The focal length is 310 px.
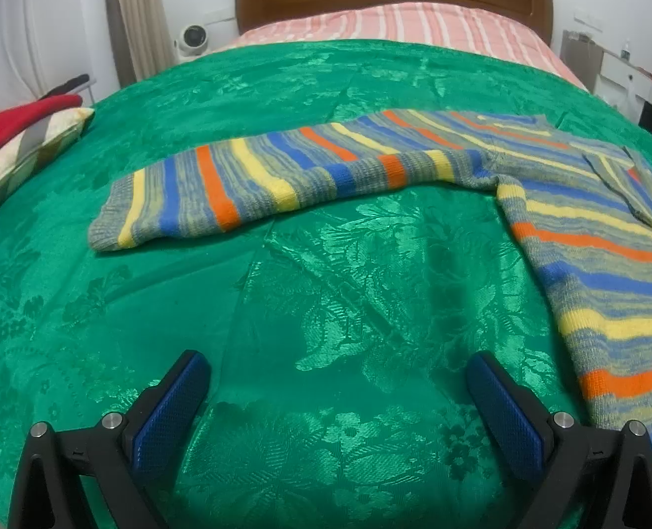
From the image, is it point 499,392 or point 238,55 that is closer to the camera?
point 499,392

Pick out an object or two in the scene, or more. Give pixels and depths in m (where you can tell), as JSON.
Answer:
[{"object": "green bedspread", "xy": [289, 87], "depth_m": 0.325}, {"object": "red garment", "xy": [7, 122]}, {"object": "striped pillow", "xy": [17, 157]}, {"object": "knitted sweater", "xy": [612, 247]}, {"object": "pink striped sheet", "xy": [415, 23], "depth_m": 1.016}]

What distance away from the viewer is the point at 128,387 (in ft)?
0.290

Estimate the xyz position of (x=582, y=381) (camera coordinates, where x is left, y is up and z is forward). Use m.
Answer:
(-0.090, -0.042, 0.074)

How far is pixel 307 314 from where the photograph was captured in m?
0.109

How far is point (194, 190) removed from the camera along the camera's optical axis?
0.165m

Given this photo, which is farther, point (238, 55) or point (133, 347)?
point (238, 55)

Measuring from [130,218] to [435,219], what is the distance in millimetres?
166

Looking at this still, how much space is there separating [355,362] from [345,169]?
3.66 inches

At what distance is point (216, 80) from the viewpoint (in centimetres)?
40.4

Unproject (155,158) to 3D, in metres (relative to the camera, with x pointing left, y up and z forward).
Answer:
(0.141, 0.088, 0.215)

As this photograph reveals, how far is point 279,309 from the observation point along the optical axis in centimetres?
11.1

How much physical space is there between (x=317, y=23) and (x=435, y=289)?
1667 millimetres

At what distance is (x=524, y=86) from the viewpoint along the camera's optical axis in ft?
1.427

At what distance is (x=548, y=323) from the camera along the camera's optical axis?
9.9cm

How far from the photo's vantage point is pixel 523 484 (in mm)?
62

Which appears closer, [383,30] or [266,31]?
[383,30]

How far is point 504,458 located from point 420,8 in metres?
1.647
